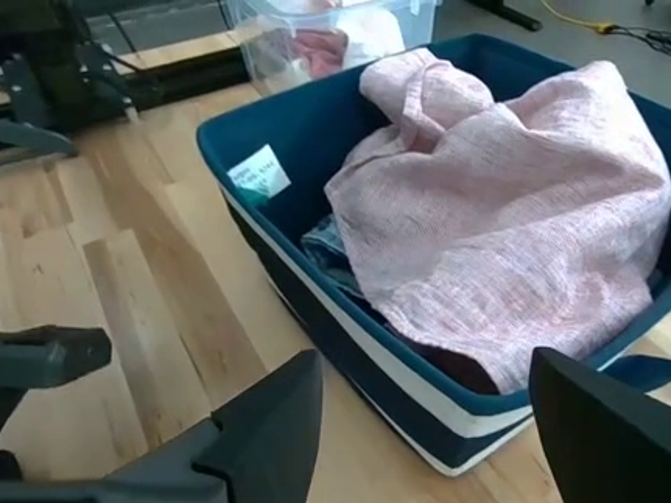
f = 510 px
> how much left or right till im lined up with the light pink cloth at pixel x=503, y=203
right by 6.1cm
> Give me the depth of the light pink cloth at pixel x=503, y=203.
31.2cm
